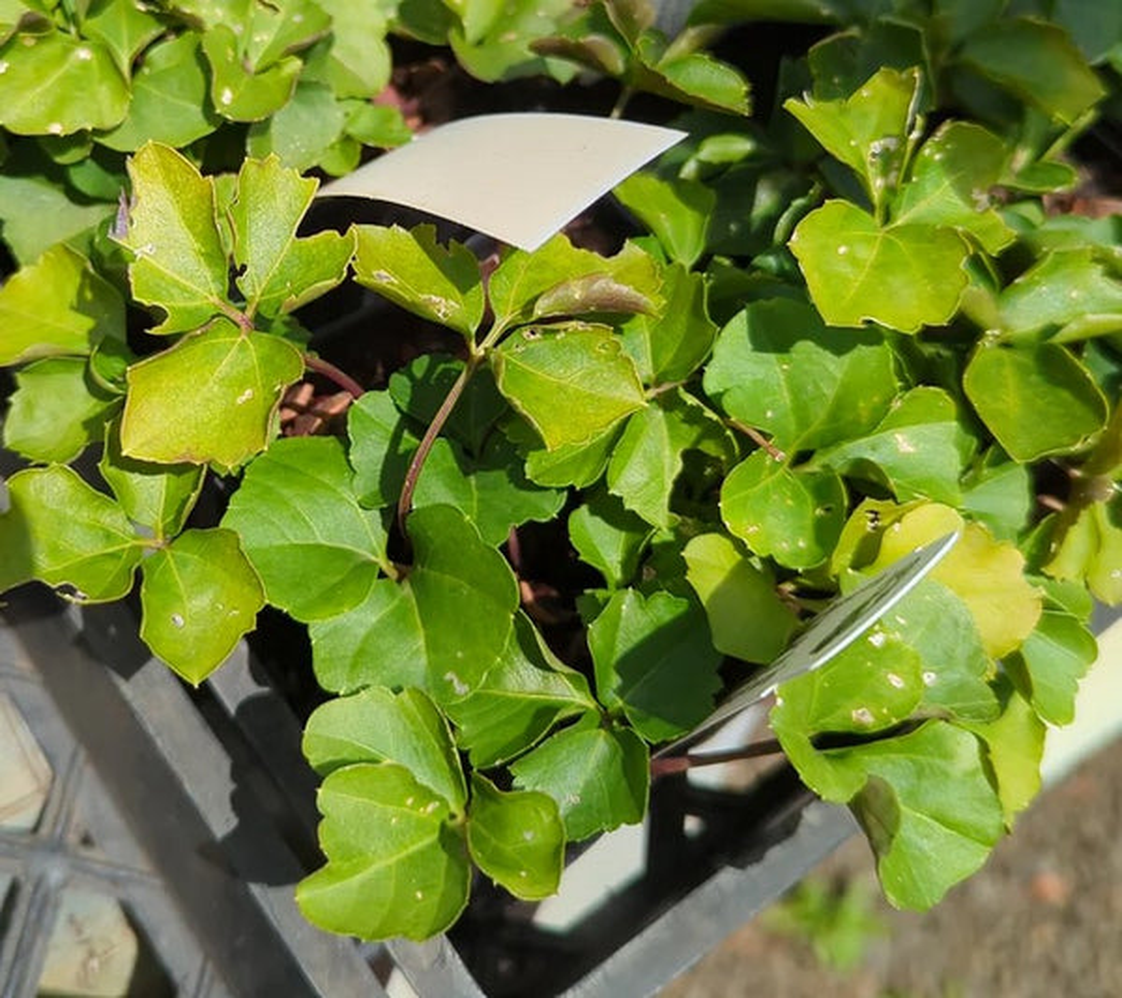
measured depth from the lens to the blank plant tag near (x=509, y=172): 0.39 m
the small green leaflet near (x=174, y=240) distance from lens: 0.38 m
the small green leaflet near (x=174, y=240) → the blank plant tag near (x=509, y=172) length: 0.07 m
